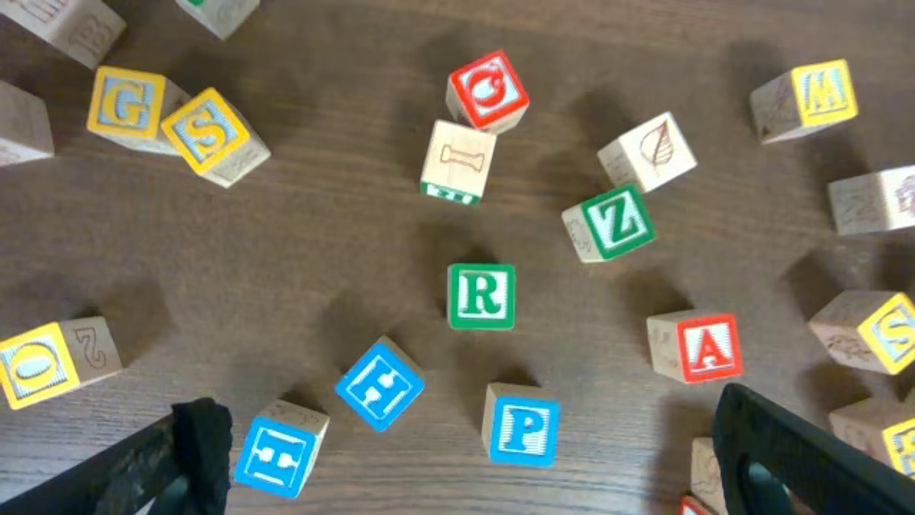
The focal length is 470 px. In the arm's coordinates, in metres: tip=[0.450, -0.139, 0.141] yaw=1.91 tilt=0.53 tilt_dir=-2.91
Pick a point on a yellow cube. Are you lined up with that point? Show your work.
Yellow cube: pixel (137, 97)
Where the gripper would land: (437, 340)
Offset right in the picture ≈ -0.139 m
Offset up in the picture ≈ 0.114 m
Picture right, in the arm's axes = (cos(yaw), sin(yaw)) = (cos(1.91), sin(1.91)) = (-0.333, 0.943)
Picture up, in the arm's axes = (-sin(yaw), cos(yaw)) = (-0.943, -0.333)
Move = offset right × picture right + offset up × picture up = -0.139 × (-0.333, 0.943) + 0.114 × (-0.943, -0.333) = (-0.061, -0.169) m
Target = tip + move = (0.450, -0.139) + (-0.061, -0.169) = (0.389, -0.308) m
Length of the move = √((-0.061)² + (-0.169)²) = 0.180 m
Lined up (within 0.02 m)? 0.180 ≥ 0.02, so no
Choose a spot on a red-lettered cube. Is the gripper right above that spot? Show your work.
Red-lettered cube: pixel (694, 341)
Where the gripper would land: (437, 340)
Offset right in the picture ≈ 0.123 m
Offset up in the picture ≈ 0.003 m
Picture right, in the arm's axes = (cos(yaw), sin(yaw)) = (cos(1.91), sin(1.91)) = (-0.333, 0.943)
Picture up, in the arm's axes = (-sin(yaw), cos(yaw)) = (-0.943, -0.333)
Move = offset right × picture right + offset up × picture up = 0.123 × (-0.333, 0.943) + 0.003 × (-0.943, -0.333) = (-0.044, 0.115) m
Target = tip + move = (0.450, -0.139) + (-0.044, 0.115) = (0.406, -0.024) m
Length of the move = √((-0.044)² + 0.115²) = 0.123 m
Lined up (within 0.02 m)? 0.123 ≥ 0.02, so no
